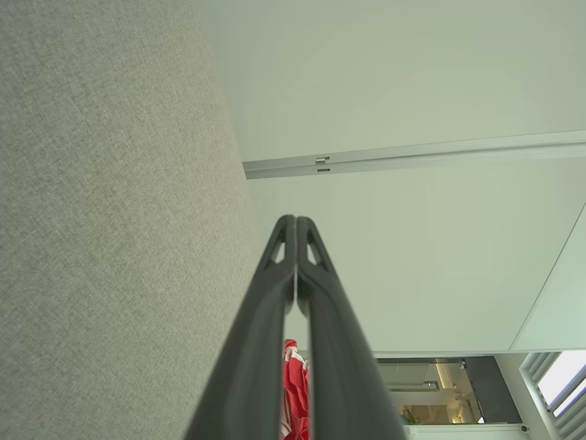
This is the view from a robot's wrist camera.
How much distance lies between point column 373, row 216 and point column 386, row 346, point to point in inches? Round it. Write numbers in words.

Twenty-five inches.

How much distance lies between point column 5, row 303 and point column 474, row 179, point to point in inches? Round it. Write numbers in words.

Thirty-five inches.

How much distance lies between point column 187, row 358 and point column 132, row 145, point to point in inches? Round it. Write numbers in words.

Seven inches.

Quick one: how much further out is point column 386, row 346 than point column 132, row 145 in inches? Round it. Write numbers in words.

Thirty-nine inches.

When you look at this photo, can you tell me which of the two, point column 198, row 342 or point column 474, row 179, is positioned farther away from the camera that took it?

Point column 474, row 179.

Tell me the distance from the camera to point column 373, row 216. I need it in inches. Round it. Write numbers in words.

Thirty-three inches.

How far from the camera would you say point column 5, row 303 is in inches? Round it. Write numbers in words.

Five inches.

